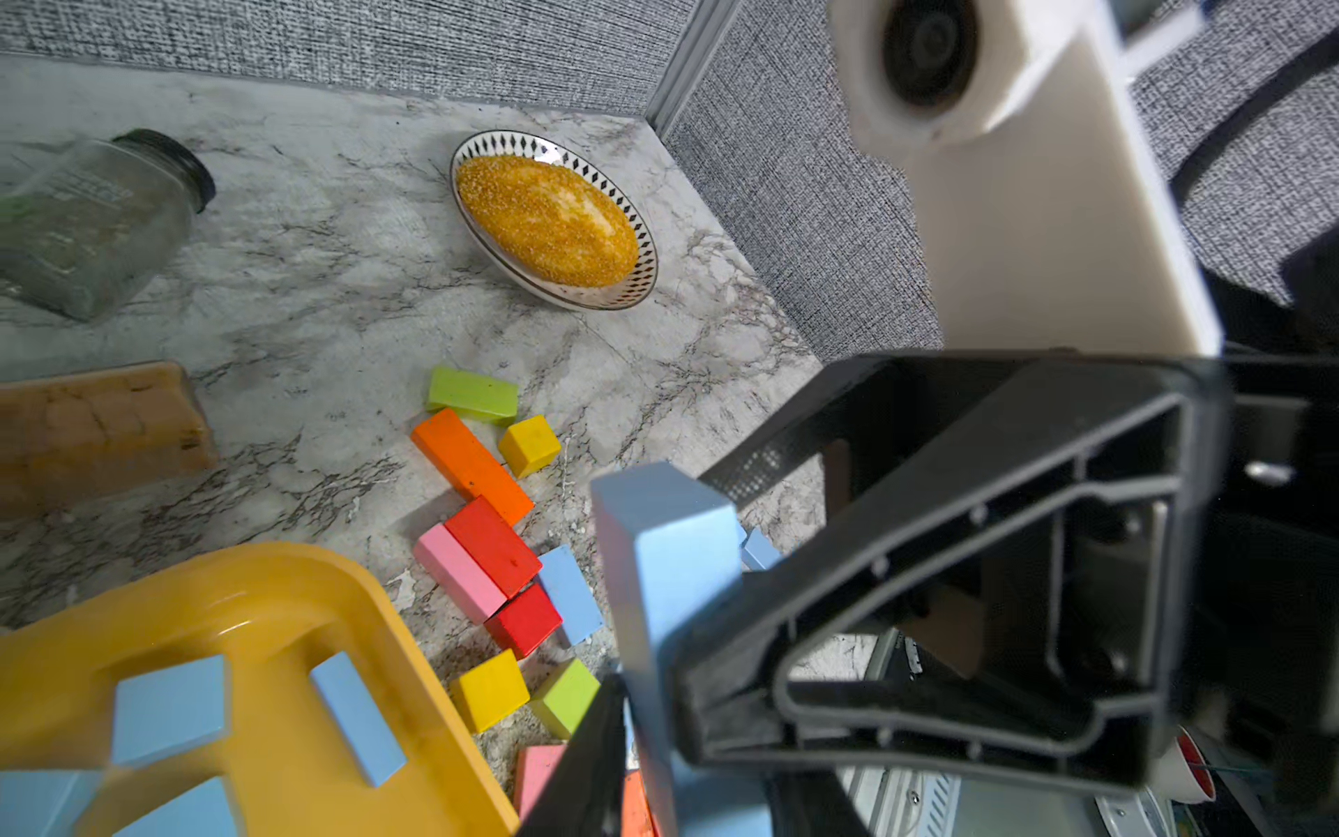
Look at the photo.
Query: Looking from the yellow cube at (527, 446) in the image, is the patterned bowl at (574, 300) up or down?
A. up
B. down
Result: A
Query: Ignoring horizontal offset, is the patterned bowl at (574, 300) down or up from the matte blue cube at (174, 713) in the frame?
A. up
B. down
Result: A
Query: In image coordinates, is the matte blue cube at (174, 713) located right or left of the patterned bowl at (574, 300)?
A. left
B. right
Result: A
